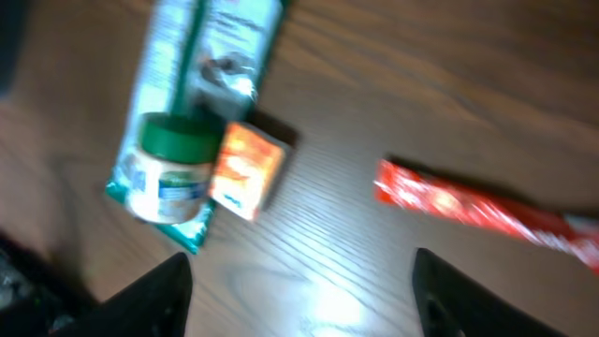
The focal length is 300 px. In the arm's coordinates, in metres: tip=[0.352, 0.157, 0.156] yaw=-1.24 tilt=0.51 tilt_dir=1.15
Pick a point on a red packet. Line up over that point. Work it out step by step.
Red packet: at (408, 190)
Where the gripper would land: (375, 193)
Offset right in the picture: about 0.025 m
Offset up in the picture: about 0.006 m
Picture right, in the arm's axes = (cos(yaw), sin(yaw)) = (cos(-1.24), sin(-1.24)) = (0.325, -0.946)
Picture up, in the arm's axes = (-sin(yaw), cos(yaw)) = (0.946, 0.325)
Move = offset right * picture right + offset up * picture up = 0.025 * (0.325, -0.946) + 0.006 * (0.946, 0.325) = (0.014, -0.022) m
New position = tip + move = (0.352, 0.157) + (0.014, -0.022) = (0.366, 0.135) m
Distance to move = sqrt(0.014^2 + (-0.022)^2) = 0.026 m
Lined up before the move (within 0.02 m)? 0.026 >= 0.02, so no
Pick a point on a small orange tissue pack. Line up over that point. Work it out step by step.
Small orange tissue pack: at (253, 154)
Where the gripper would land: (375, 193)
Offset right in the picture: about -0.097 m
Offset up in the picture: about 0.030 m
Picture right, in the arm's axes = (cos(yaw), sin(yaw)) = (cos(-1.24), sin(-1.24)) = (0.325, -0.946)
Picture up, in the arm's axes = (-sin(yaw), cos(yaw)) = (0.946, 0.325)
Move = offset right * picture right + offset up * picture up = -0.097 * (0.325, -0.946) + 0.030 * (0.946, 0.325) = (-0.003, 0.102) m
New position = tip + move = (0.352, 0.157) + (-0.003, 0.102) = (0.349, 0.259) m
Distance to move = sqrt((-0.003)^2 + 0.102^2) = 0.102 m
Lined up before the move (within 0.02 m)? 0.102 >= 0.02, so no
